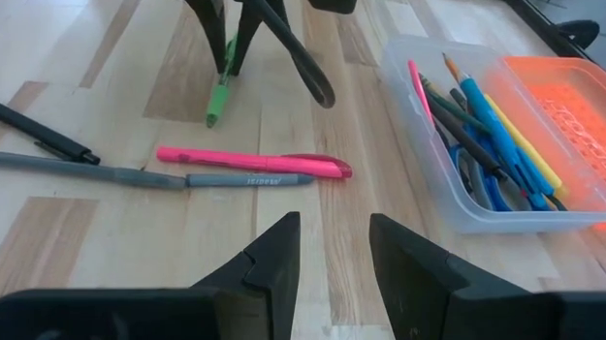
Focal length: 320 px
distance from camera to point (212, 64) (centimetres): 29.4
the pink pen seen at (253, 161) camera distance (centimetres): 22.3
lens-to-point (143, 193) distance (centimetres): 19.9
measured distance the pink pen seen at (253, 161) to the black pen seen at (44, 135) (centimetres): 13.5
